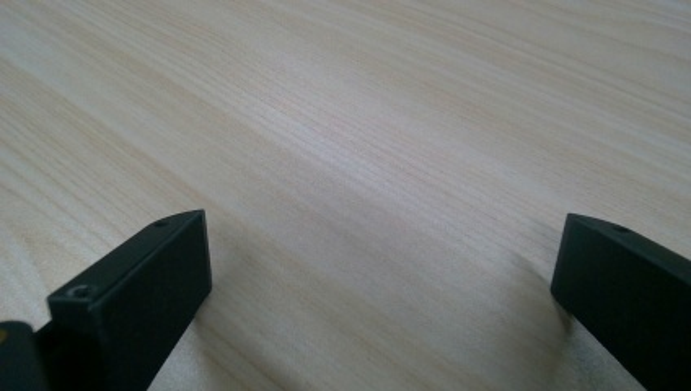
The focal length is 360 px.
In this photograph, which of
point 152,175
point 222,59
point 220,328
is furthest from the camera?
point 222,59

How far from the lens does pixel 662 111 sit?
12.4 cm

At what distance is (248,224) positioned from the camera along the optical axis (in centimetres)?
10.6

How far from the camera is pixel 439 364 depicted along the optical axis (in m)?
0.089

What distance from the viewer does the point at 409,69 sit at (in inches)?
5.27

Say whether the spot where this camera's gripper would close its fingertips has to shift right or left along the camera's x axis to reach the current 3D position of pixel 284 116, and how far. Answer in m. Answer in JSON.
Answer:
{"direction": "left", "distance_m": 0.030}

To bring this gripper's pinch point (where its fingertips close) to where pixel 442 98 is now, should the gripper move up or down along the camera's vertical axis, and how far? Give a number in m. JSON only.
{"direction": "up", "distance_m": 0.041}

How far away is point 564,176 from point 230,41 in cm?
13.2

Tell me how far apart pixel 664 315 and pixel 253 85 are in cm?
12.8

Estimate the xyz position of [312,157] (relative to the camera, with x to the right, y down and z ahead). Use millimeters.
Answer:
(-11, -12, 116)

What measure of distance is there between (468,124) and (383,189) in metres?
0.040

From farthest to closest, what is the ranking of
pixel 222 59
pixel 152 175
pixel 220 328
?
1. pixel 222 59
2. pixel 152 175
3. pixel 220 328

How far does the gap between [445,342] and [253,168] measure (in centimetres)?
7.6

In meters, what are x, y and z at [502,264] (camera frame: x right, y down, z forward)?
(0.045, 0.020, 0.100)

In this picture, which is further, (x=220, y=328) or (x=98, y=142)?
(x=98, y=142)

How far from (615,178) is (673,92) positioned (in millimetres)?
49

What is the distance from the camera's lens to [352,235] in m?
0.104

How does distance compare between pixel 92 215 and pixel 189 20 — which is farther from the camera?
pixel 189 20

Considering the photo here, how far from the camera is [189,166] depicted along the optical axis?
0.115m

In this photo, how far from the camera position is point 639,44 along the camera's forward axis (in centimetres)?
14.0

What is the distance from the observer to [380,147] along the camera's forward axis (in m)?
0.118

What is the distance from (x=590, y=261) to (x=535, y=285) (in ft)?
0.083

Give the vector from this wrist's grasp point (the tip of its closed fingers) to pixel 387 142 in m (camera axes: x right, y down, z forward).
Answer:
(0.005, -0.024, 0.006)

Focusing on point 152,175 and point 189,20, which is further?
point 189,20

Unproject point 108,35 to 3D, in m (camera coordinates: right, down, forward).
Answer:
(-0.097, -0.065, 0.143)

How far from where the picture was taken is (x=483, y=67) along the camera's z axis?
13.4 centimetres

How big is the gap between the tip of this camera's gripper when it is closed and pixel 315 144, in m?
0.031
